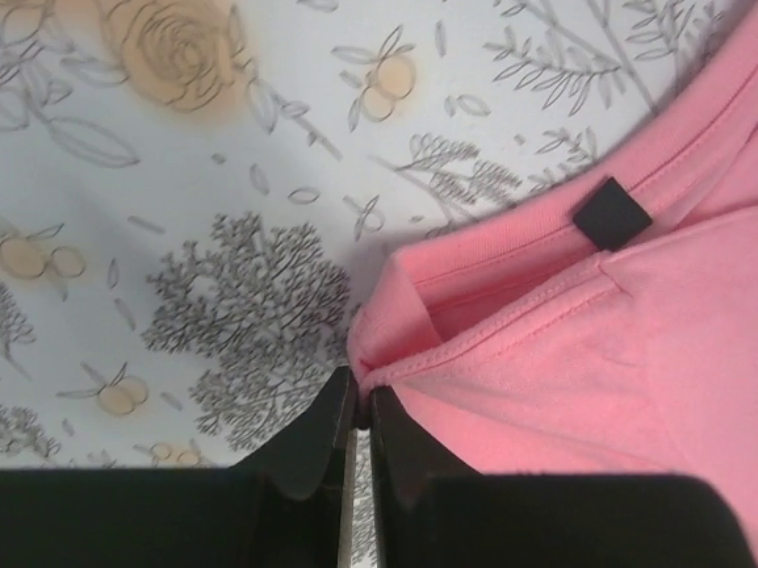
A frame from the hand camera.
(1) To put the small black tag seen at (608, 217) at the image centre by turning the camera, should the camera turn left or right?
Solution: right
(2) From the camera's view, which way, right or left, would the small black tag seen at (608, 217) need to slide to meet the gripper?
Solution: left
